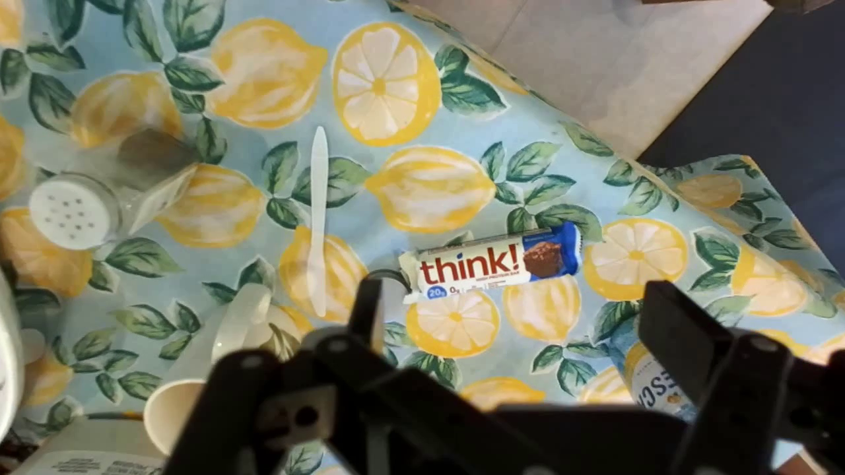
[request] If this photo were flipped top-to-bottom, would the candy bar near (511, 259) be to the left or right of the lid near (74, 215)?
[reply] right
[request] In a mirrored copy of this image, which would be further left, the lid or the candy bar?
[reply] the candy bar
